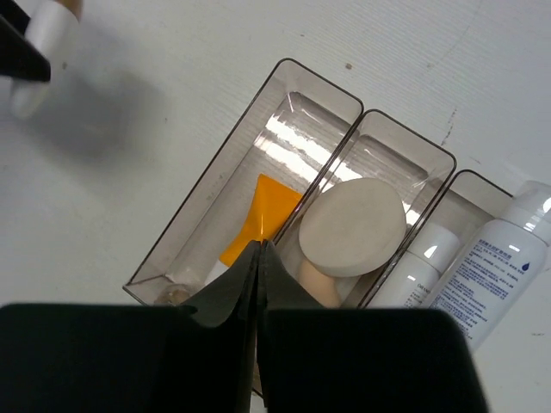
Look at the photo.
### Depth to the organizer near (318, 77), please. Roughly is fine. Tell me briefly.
The organizer near (318, 77) has a depth from the camera of 0.26 m.

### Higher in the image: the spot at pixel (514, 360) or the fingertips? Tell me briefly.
In the image, the fingertips appear higher than the spot at pixel (514, 360).

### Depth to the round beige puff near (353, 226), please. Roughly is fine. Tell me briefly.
The round beige puff near (353, 226) has a depth from the camera of 0.26 m.

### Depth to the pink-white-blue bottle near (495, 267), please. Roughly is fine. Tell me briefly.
The pink-white-blue bottle near (495, 267) has a depth from the camera of 0.21 m.

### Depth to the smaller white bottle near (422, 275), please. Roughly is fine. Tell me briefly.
The smaller white bottle near (422, 275) has a depth from the camera of 0.26 m.

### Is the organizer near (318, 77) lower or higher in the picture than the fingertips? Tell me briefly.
In the picture, the organizer near (318, 77) appears higher than the fingertips.

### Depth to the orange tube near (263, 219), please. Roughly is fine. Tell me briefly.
The orange tube near (263, 219) has a depth from the camera of 0.29 m.

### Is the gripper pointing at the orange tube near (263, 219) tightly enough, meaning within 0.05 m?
No.

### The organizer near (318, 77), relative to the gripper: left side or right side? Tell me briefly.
For alignment with the organizer near (318, 77), the direction of travel is right.

